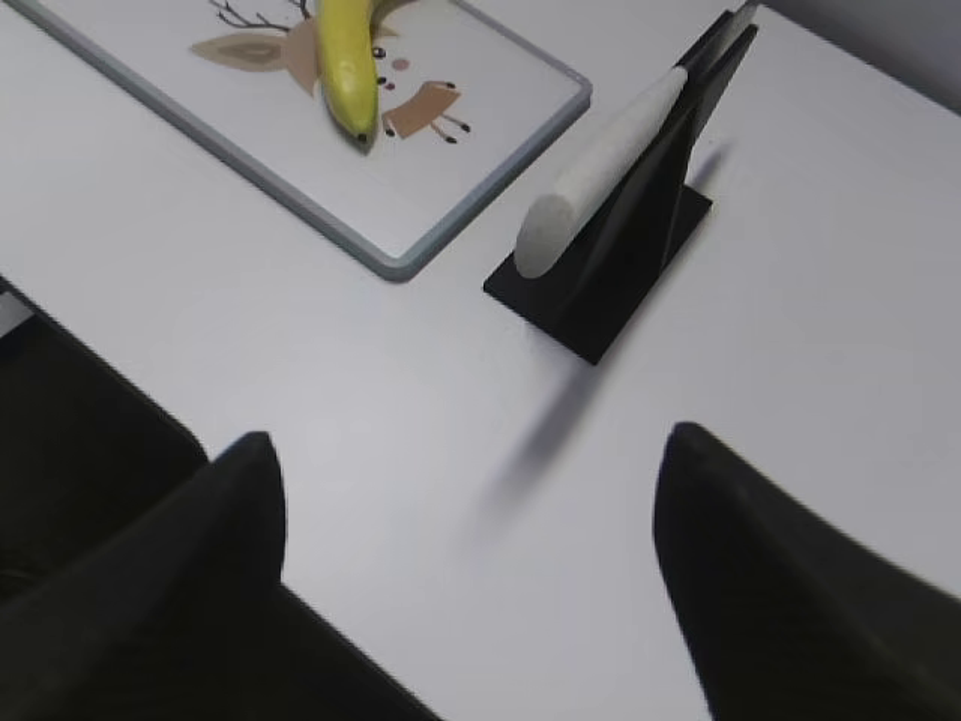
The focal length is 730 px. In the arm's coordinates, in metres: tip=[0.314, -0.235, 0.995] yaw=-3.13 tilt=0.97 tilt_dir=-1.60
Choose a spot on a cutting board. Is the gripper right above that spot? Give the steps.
Cutting board: at (475, 101)
Going straight down, the gripper lands at: (434, 668)
Gap right in the image ≈ 0.021 m
Gap up in the image ≈ 0.339 m
Image right, in the arm's axes = (cos(yaw), sin(yaw)) = (cos(-3.13), sin(-3.13)) = (-1.000, -0.012)
Image up, in the arm's axes = (-sin(yaw), cos(yaw)) = (0.012, -1.000)
Move = gap right × image right + gap up × image up = 0.021 × (-1.000, -0.012) + 0.339 × (0.012, -1.000) = (-0.017, -0.339) m
Goal = tip + move = (0.314, -0.235) + (-0.017, -0.339) = (0.297, -0.574) m
Length of the move = √((-0.017)² + (-0.339)²) = 0.339 m
Lined up (within 0.02 m)? 0.339 ≥ 0.02, so no
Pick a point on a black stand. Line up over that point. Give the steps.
Black stand: at (589, 296)
Going straight down, the gripper lands at: (434, 668)
Gap right in the image ≈ 0.085 m
Gap up in the image ≈ 0.193 m
Image right, in the arm's axes = (cos(yaw), sin(yaw)) = (cos(-3.13), sin(-3.13)) = (-1.000, -0.012)
Image up, in the arm's axes = (-sin(yaw), cos(yaw)) = (0.012, -1.000)
Move = gap right × image right + gap up × image up = 0.085 × (-1.000, -0.012) + 0.193 × (0.012, -1.000) = (-0.083, -0.194) m
Goal = tip + move = (0.314, -0.235) + (-0.083, -0.194) = (0.231, -0.429) m
Length of the move = √((-0.083)² + (-0.194)²) = 0.211 m
Lined up before the move (within 0.02 m)? 0.211 ≥ 0.02, so no
